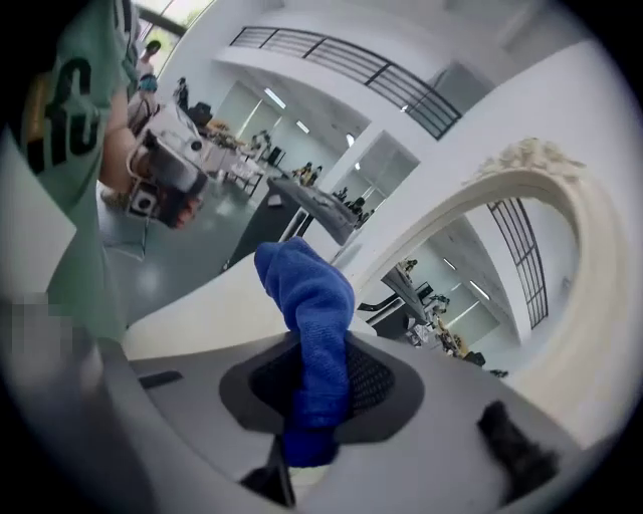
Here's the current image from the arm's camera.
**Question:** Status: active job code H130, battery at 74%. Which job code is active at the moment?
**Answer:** The active job code is H130.

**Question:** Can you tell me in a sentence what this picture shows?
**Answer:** A fisheye view shows a blue cloth held up in front of a mirror with a pale, ornate frame, inside a bright, busy room.

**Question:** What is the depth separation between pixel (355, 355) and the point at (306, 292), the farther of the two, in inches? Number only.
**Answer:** 1

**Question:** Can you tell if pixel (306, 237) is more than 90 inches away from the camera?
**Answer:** no

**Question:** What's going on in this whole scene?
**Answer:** A blue cloth is held at the gripper in the middle of the view, with a pale-framed mirror to the right and a dark, fuzzy-looking object below it. On the left, someone in a green top is holding a device. Behind them is a large white room with tables, several people and a railing up above.

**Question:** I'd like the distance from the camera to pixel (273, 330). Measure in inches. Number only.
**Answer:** 19

